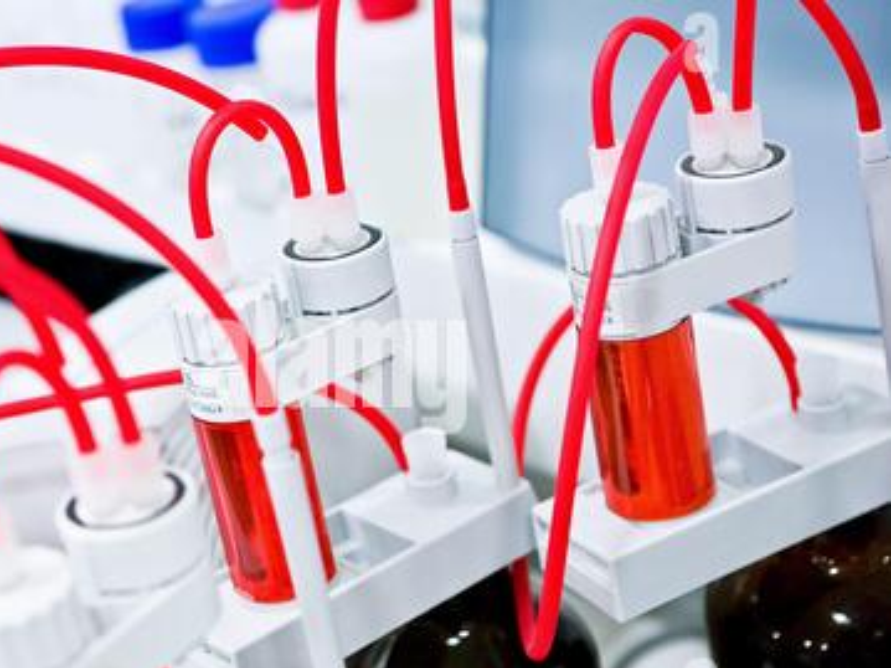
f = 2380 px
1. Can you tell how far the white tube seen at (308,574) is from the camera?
58.5 centimeters.
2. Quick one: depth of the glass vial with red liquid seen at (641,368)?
61.1 centimeters.
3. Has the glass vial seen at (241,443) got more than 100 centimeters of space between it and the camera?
No.
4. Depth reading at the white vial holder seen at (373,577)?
63.2 centimeters.
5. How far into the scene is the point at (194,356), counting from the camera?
59.1 centimeters.
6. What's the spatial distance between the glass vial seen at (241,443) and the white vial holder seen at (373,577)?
5.2 centimeters.
